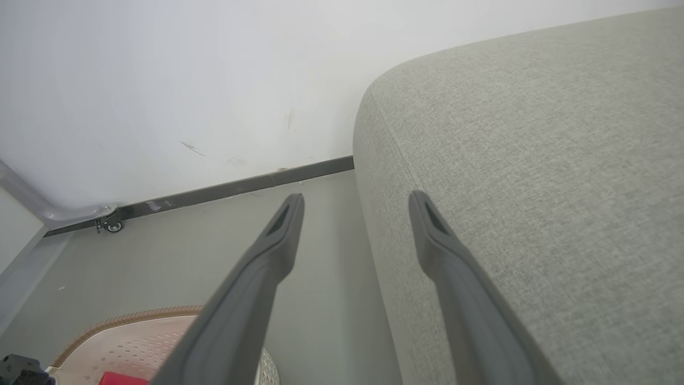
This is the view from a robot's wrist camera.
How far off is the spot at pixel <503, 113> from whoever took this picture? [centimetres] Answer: Roughly 19.7 centimetres
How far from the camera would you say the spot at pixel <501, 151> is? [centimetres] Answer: Roughly 17.5 centimetres
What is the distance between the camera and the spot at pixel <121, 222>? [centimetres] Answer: Roughly 78.5 centimetres
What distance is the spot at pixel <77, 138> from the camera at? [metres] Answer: Roughly 0.634 metres
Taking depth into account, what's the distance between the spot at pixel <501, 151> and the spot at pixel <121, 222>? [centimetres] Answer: Roughly 98.8 centimetres
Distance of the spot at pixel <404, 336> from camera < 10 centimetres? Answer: No
